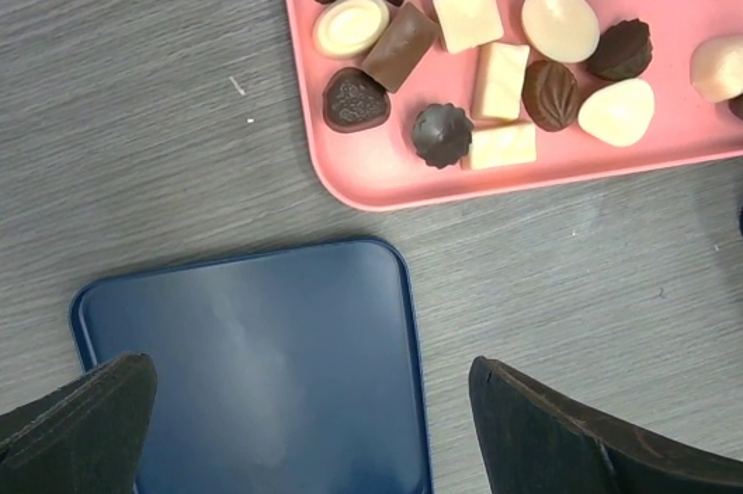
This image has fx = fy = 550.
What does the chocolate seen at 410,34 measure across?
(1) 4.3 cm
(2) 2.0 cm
2
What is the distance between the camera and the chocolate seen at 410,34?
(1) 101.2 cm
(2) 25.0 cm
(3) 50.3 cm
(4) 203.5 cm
2
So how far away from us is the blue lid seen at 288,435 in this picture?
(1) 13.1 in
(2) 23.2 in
1
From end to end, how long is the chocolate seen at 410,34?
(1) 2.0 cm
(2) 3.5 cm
2
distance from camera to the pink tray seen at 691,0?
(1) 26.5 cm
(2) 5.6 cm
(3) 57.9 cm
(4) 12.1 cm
1
